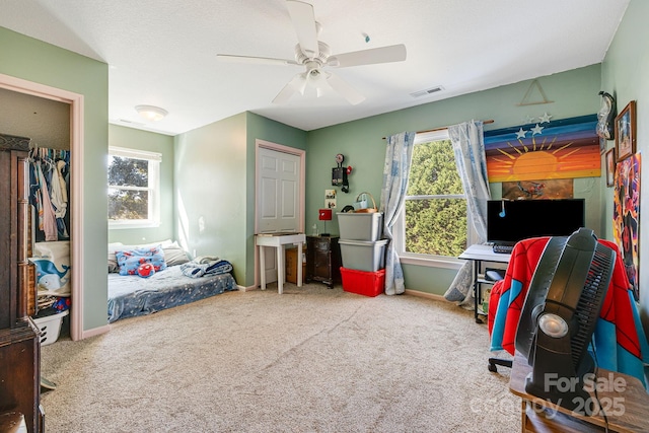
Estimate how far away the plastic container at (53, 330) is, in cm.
239.2
